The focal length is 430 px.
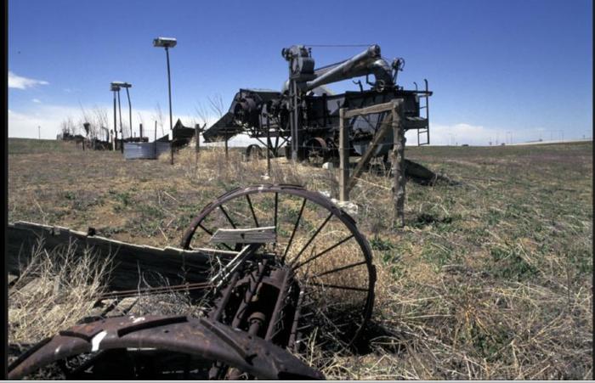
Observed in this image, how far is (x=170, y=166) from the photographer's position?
17344mm

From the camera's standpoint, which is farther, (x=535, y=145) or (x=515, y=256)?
(x=535, y=145)

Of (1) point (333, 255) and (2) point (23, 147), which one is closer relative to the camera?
(1) point (333, 255)

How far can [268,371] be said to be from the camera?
1.89 metres

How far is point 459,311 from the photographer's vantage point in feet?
12.7

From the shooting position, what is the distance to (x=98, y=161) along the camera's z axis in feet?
67.3

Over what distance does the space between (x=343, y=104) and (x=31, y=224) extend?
12.0 metres

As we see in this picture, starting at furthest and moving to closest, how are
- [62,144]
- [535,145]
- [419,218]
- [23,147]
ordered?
[535,145], [62,144], [23,147], [419,218]

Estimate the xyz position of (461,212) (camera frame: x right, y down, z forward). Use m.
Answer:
(3.15, 0.41, 8.32)

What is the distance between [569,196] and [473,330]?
10184mm

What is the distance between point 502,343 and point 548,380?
0.44 meters

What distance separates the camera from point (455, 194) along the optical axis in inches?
420

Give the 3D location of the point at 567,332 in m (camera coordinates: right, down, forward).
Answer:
(2.21, 1.15, 3.54)

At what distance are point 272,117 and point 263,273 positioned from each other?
14309mm

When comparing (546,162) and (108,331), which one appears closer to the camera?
(108,331)

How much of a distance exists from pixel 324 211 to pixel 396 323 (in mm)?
3906

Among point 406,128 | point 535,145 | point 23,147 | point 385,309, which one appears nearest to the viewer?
point 385,309

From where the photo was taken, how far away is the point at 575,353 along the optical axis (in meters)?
3.24

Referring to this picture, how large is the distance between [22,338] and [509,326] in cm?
377

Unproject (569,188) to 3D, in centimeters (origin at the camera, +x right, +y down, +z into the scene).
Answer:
(884, -11, 1405)

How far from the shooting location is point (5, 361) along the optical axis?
1784 millimetres

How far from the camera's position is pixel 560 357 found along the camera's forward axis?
3.24 m

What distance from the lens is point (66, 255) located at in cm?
392
